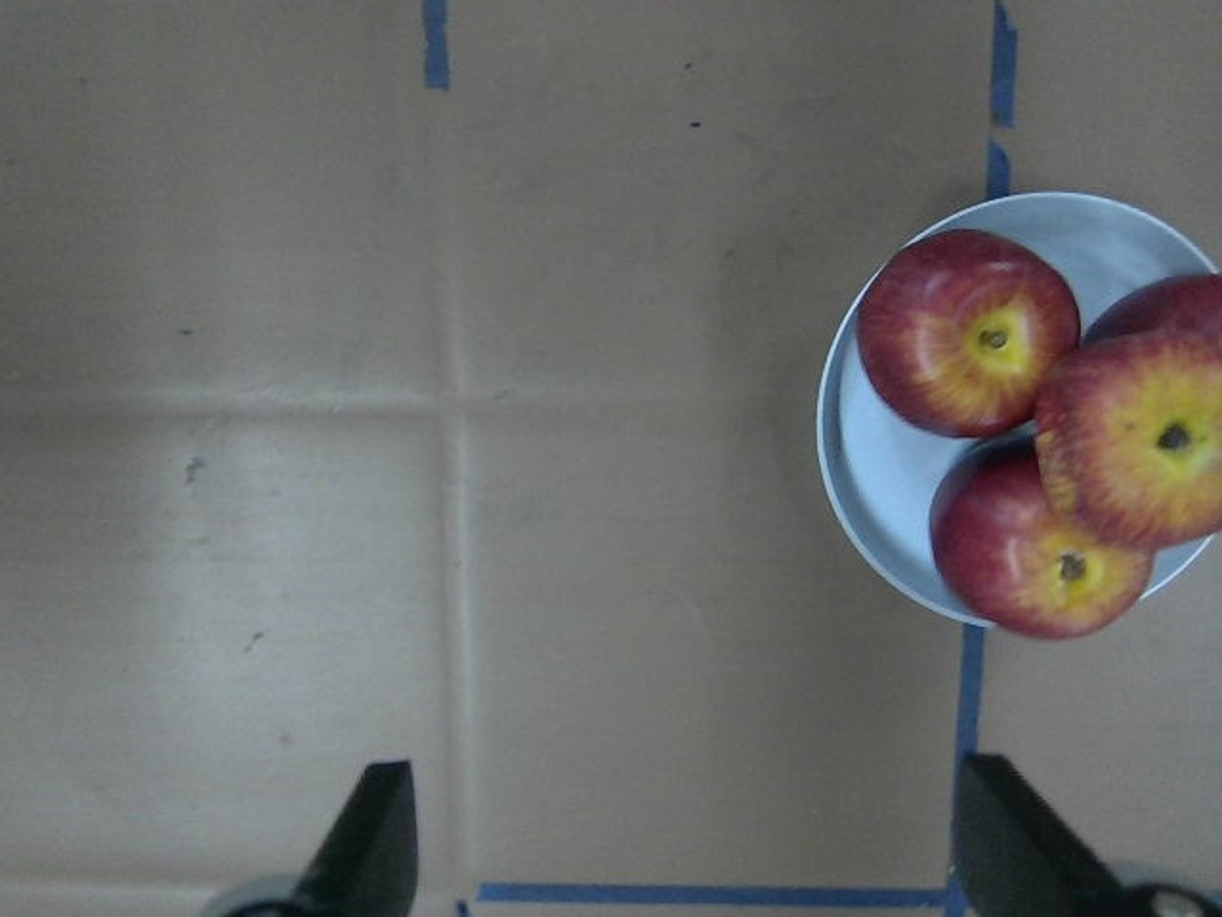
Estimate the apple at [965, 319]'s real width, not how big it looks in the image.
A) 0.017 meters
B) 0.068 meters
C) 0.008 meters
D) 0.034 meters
B) 0.068 meters
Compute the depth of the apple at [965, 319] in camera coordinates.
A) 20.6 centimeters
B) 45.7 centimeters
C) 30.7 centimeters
C) 30.7 centimeters
